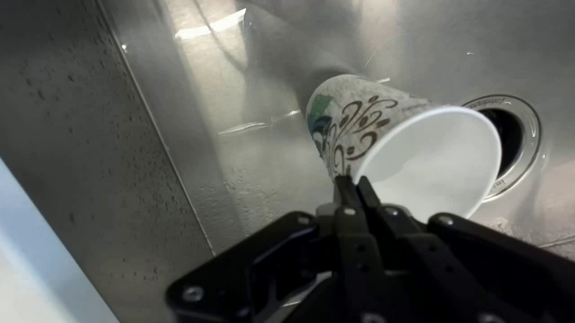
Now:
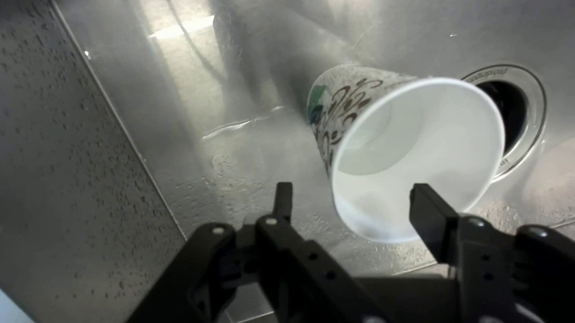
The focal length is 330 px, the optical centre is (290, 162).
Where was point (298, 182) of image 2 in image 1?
[308, 191]
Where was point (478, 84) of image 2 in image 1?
[480, 111]
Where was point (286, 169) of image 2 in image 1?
[298, 178]
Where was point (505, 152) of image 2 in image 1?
[500, 174]
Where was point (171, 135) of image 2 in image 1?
[200, 144]
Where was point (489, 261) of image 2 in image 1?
on the gripper
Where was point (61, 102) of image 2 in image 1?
[115, 116]
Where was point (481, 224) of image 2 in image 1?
on the gripper
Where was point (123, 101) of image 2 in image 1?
[161, 112]
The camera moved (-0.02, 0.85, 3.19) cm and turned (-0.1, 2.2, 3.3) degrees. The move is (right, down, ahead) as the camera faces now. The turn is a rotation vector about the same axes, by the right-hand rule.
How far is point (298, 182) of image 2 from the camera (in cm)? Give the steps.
In image 1: (308, 191)
Lens distortion: small
Corrected for the turn = (308, 191) rotated by (0.1, -2.2, -3.3) degrees = (297, 190)
Shift in y = 190 − 182 = 8 px, too small to triangulate
Estimated depth ≈ 28.3 cm
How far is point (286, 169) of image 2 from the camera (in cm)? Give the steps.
In image 1: (298, 178)
Lens distortion: small
Corrected for the turn = (298, 178) rotated by (0.1, -2.2, -3.3) degrees = (286, 177)
Shift in y = 177 − 169 = 8 px, too small to triangulate
Estimated depth ≈ 27.5 cm
